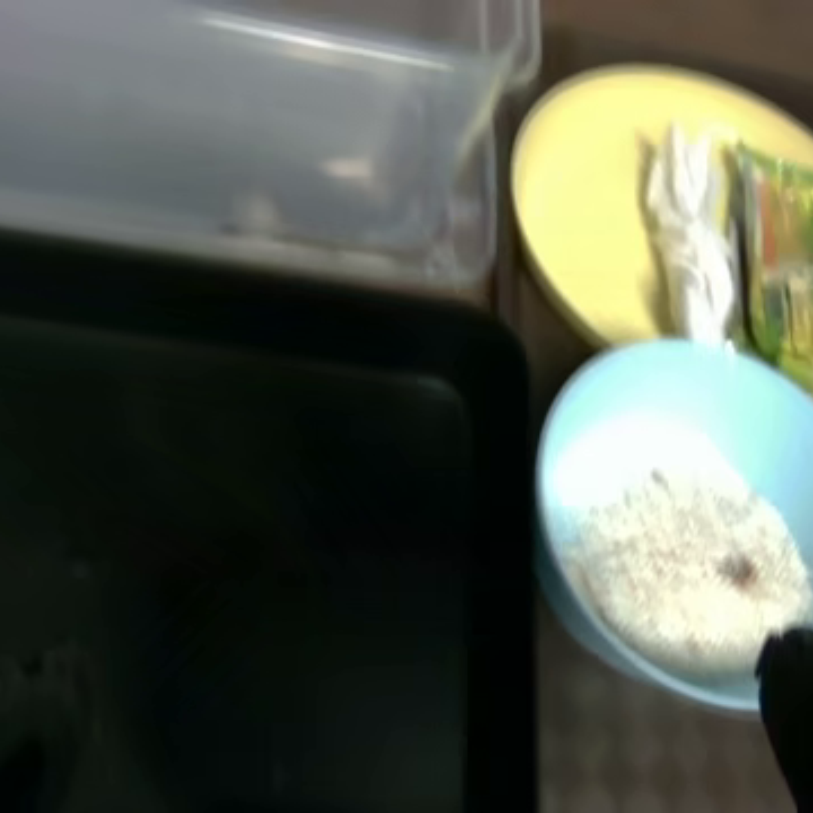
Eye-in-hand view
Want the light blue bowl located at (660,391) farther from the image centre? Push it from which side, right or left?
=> Left
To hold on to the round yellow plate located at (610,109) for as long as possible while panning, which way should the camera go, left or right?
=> Right
